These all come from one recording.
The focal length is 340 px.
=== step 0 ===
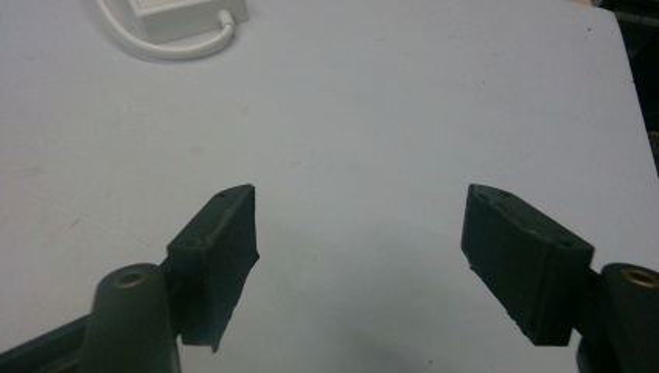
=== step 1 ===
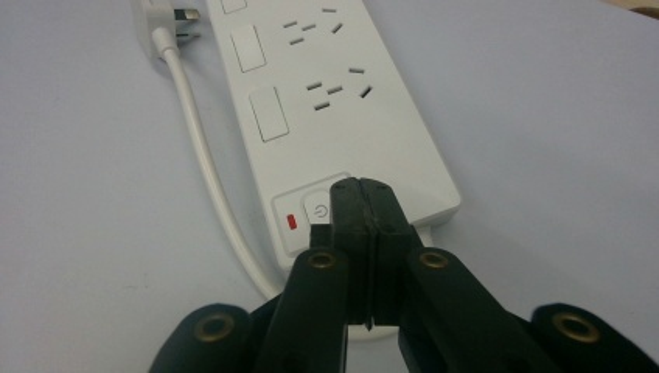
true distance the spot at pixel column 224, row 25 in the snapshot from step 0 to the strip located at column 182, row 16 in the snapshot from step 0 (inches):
1.3
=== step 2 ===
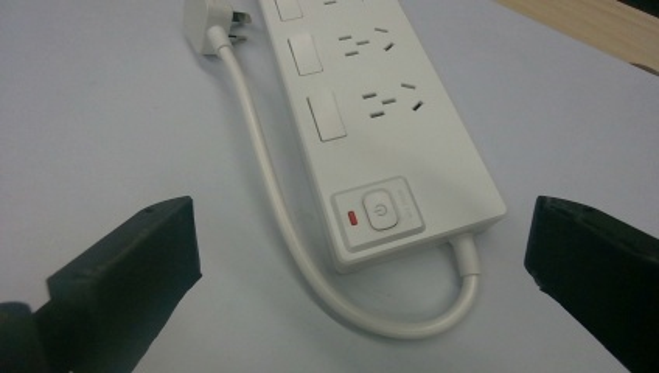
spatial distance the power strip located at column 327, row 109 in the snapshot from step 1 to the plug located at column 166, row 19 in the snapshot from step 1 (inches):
4.6
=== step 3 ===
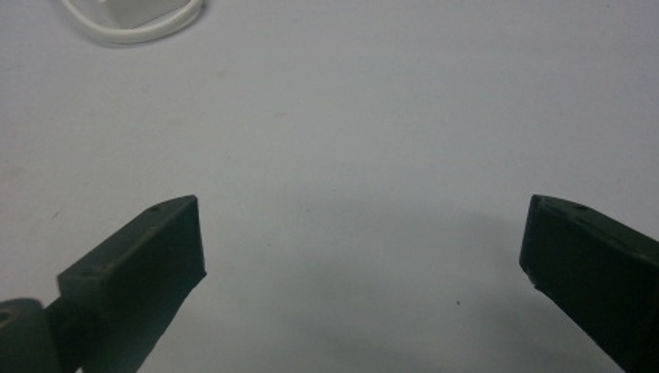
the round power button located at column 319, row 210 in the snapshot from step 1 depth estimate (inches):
5.8
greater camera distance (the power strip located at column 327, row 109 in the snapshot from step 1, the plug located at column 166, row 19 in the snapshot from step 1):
plug
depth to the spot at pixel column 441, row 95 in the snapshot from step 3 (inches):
6.7
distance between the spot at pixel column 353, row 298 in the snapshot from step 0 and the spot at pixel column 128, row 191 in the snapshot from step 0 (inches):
5.2
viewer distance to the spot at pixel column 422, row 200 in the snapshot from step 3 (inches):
5.4
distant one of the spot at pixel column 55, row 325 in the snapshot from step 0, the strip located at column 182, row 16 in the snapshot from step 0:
strip located at column 182, row 16 in the snapshot from step 0
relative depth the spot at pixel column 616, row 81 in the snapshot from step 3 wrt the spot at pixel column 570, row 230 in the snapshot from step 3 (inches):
3.3
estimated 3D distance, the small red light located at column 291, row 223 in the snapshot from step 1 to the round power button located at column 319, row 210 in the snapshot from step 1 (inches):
0.5
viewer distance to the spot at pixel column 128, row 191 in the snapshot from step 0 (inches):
7.1
